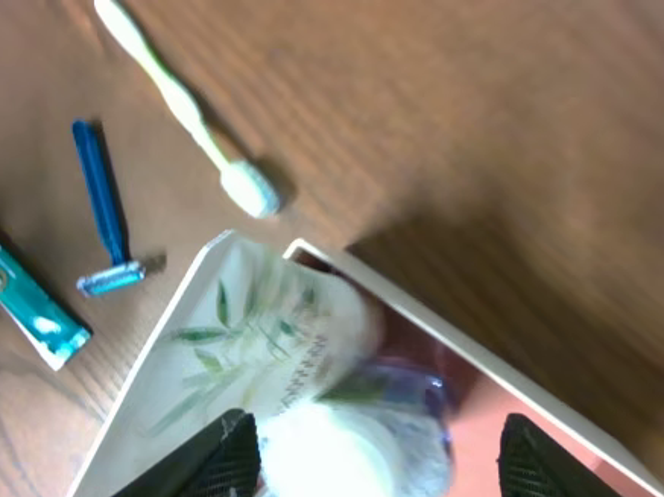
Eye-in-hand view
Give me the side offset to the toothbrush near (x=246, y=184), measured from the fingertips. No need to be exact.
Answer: Left by 8 centimetres.
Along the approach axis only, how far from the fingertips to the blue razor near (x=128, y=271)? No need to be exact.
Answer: 21 centimetres.
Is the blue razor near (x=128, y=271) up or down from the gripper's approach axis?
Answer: Down.
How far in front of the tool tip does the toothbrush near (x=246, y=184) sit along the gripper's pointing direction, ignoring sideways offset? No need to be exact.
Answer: 21 centimetres.
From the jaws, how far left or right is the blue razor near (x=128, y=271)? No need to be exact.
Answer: Left by 16 centimetres.
